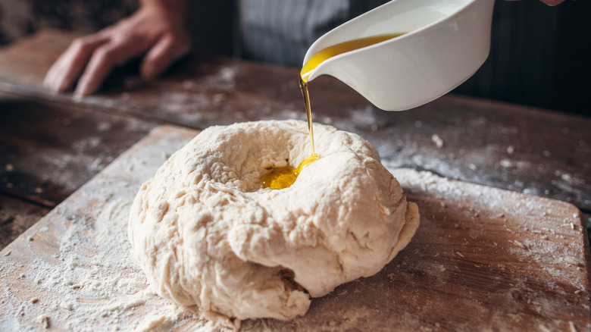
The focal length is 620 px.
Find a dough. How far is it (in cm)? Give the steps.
Location: (267, 227)
Edge pixels: (129, 236), (415, 205)
Span in the image = √((415 − 129)² + (236 − 205)²) = 288 px
Actual span ≈ 23.0 cm
Distance = focal length × actual span ÷ span in the image = 620 × 23.0 ÷ 288 = 49.5 cm
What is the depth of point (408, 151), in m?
0.712
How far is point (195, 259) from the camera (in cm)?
48.0
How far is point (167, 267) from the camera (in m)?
0.493
